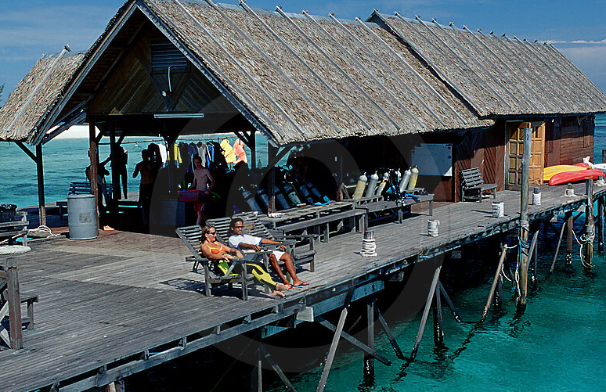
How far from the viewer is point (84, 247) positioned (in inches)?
664

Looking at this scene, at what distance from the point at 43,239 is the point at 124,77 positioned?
430 centimetres

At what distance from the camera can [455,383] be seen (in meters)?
15.6

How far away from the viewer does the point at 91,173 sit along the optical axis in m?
18.5

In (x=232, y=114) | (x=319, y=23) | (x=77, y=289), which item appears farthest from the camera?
(x=319, y=23)

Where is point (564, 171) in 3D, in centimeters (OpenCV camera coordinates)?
(987, -92, 2836)

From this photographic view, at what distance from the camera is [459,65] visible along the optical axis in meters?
26.9

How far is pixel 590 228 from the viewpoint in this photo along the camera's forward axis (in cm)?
2507

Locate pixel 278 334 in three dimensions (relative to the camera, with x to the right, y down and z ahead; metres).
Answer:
(-0.58, 3.27, 17.62)

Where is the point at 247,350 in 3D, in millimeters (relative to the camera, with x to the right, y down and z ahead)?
(-916, 2558, 12367)

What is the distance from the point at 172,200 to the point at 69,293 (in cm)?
692

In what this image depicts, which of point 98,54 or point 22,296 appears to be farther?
point 98,54

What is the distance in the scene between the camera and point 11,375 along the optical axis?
8612 millimetres

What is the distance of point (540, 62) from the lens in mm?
33947

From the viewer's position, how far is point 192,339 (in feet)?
34.2

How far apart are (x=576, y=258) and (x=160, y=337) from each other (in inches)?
856

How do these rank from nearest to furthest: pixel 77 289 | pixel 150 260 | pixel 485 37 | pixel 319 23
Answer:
pixel 77 289 → pixel 150 260 → pixel 319 23 → pixel 485 37

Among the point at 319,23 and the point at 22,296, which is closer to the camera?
the point at 22,296

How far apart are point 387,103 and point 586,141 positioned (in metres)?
18.8

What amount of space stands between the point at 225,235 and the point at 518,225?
9.56 metres

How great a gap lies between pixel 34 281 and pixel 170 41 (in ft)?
20.1

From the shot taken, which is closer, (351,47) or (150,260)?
(150,260)

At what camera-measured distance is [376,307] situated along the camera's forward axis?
52.9 ft
